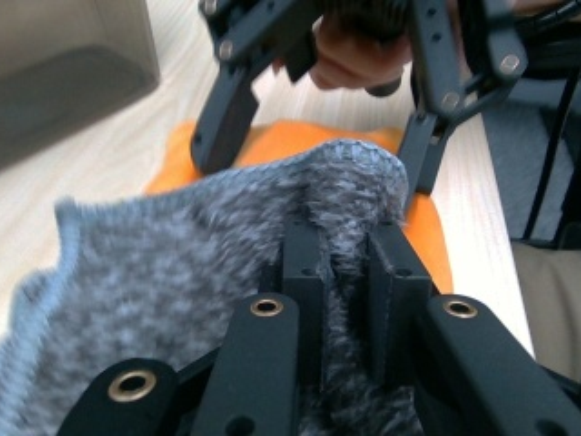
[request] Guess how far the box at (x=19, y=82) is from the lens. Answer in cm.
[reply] around 31 cm
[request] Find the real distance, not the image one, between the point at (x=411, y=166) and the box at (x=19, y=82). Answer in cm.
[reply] around 33 cm
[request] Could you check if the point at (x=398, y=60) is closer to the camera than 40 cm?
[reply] yes
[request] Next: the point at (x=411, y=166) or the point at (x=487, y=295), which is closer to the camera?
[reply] the point at (x=411, y=166)
